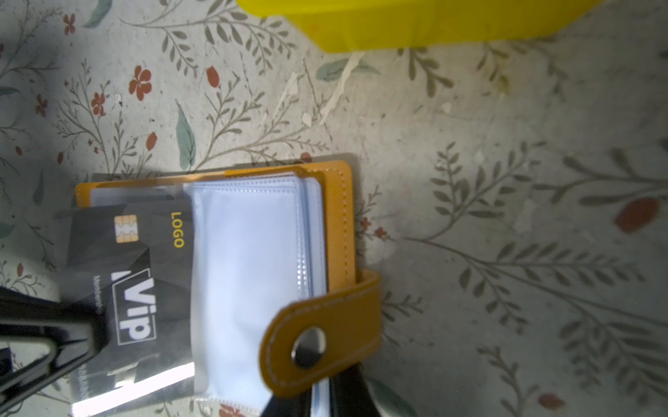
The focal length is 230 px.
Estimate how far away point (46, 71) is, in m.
0.149
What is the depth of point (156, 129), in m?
0.123
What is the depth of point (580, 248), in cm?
7.1
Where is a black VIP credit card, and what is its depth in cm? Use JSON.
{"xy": [126, 274], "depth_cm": 10.3}
